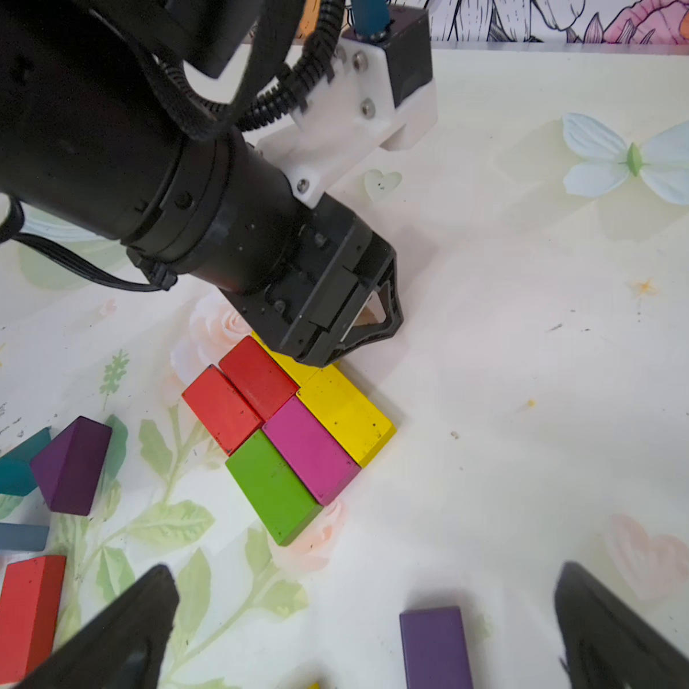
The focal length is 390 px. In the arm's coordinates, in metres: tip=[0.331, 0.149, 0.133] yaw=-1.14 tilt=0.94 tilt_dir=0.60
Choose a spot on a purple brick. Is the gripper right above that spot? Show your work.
Purple brick: pixel (433, 643)
Where the gripper would land: (420, 571)
Offset right in the picture ≈ 0.007 m
Offset up in the picture ≈ -0.028 m
Picture right, in the arm's axes = (cos(yaw), sin(yaw)) = (cos(-1.14), sin(-1.14)) = (0.418, -0.909)
Picture up, in the arm's axes = (-sin(yaw), cos(yaw)) = (0.909, 0.418)
Move = offset right × picture right + offset up × picture up = 0.007 × (0.418, -0.909) + (-0.028) × (0.909, 0.418) = (-0.023, -0.018) m
Target = tip + move = (0.331, 0.149) + (-0.023, -0.018) = (0.308, 0.131) m
Distance to move = √((-0.023)² + (-0.018)²) = 0.029 m
Lined up (within 0.02 m)? 0.029 ≥ 0.02, so no
